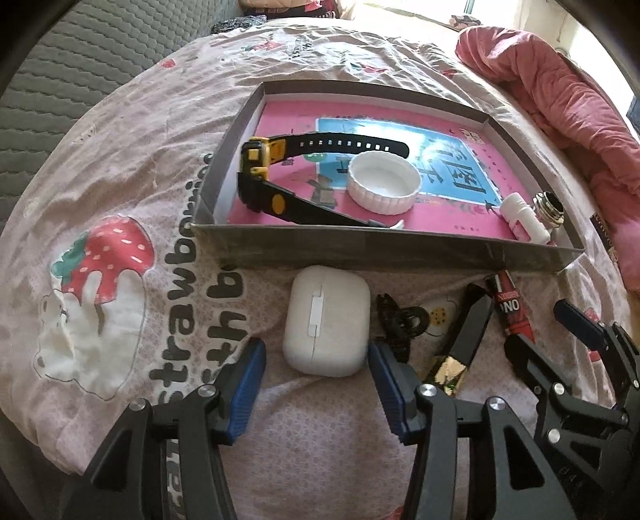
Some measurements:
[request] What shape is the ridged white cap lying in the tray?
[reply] Round
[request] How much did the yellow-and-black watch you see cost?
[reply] I can't tell its price from the photo.
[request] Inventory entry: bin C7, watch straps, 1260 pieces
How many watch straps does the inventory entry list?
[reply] 1260 pieces
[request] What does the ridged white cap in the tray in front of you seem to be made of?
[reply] Plastic
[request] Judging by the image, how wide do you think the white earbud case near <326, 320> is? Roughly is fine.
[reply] about 41 millimetres
